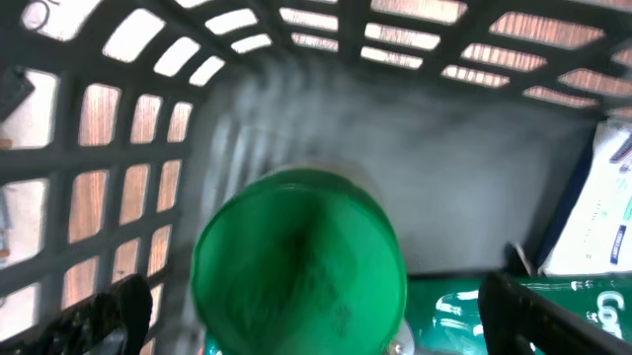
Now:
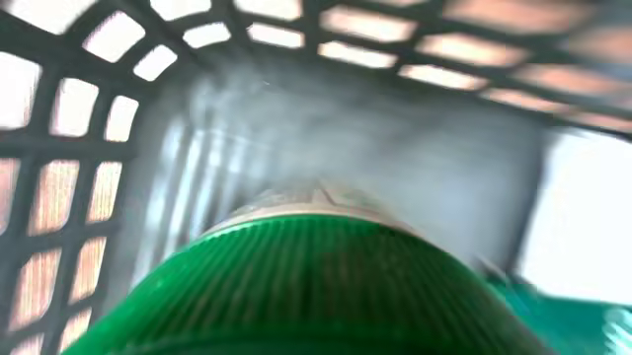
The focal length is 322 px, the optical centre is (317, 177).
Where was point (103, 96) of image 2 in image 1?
[166, 105]
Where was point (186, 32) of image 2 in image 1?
[233, 42]
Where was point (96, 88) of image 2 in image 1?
[161, 99]
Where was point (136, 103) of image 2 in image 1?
[191, 107]
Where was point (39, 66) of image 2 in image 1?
[120, 90]
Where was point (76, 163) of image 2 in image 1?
[147, 165]
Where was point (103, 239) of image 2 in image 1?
[168, 226]
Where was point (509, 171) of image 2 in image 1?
[532, 161]
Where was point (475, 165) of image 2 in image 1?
[500, 156]
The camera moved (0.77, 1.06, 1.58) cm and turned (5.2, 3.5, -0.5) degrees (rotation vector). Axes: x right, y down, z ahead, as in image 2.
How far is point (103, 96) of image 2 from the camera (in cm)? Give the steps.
Same point in image 1: (166, 105)
Lens distortion: small
Corrected for the turn = (166, 105) rotated by (-5.2, -3.5, 0.5) degrees = (145, 132)
Shift in x = 145 - 103 = 42 px
Pixels from centre = 145 - 317 = -172 px
Depth = (focal length × move right - pixels from centre × move ahead) / shift = (322 × 0.77 - (-172) × 1.58) / 42 = (247.94 - (-271.76)) / 42 = 519.7 / 42 = 12.4 cm
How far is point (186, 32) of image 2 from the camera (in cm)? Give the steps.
Same point in image 1: (233, 42)
Lens distortion: small
Corrected for the turn = (233, 42) rotated by (-5.2, -3.5, 0.5) degrees = (216, 72)
Shift in y = 72 - 32 = 40 px
Pixels from centre = 72 - 177 = -105 px
Depth = (focal length × move down - pixels from centre × move ahead) / shift = (322 × 1.06 - (-105) × 1.58) / 40 = (341.32 - (-165.9)) / 40 = 507.22 / 40 = 12.7 cm
